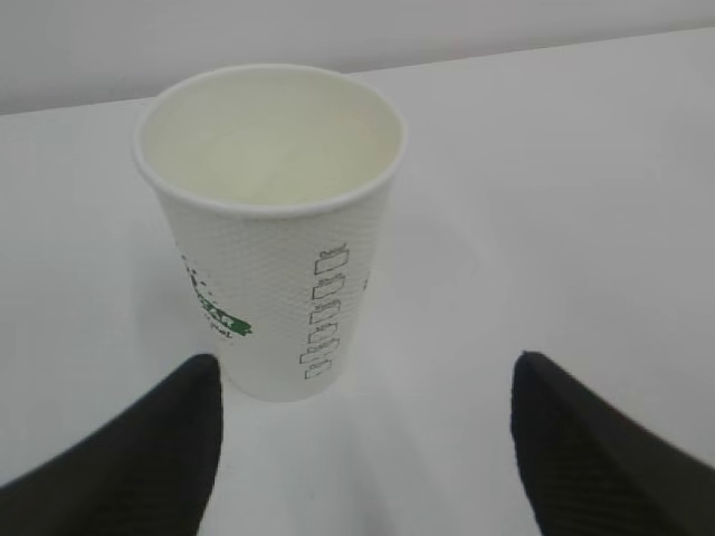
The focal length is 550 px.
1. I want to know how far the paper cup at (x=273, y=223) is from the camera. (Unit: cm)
Around 15 cm.
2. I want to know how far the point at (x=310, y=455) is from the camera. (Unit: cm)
Around 22 cm.
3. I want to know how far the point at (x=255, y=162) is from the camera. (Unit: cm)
Around 22 cm.
